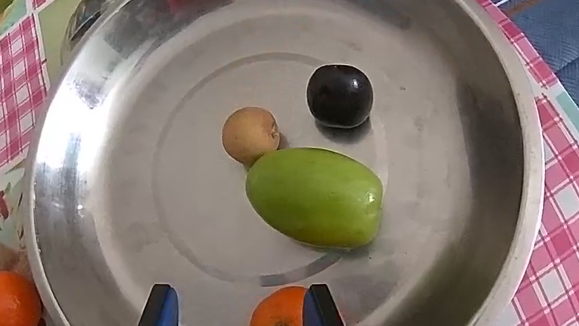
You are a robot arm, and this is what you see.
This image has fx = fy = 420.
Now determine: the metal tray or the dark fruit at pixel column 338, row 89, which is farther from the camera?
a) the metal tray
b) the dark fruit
a)
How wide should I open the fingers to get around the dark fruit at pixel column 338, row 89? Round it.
1 inch
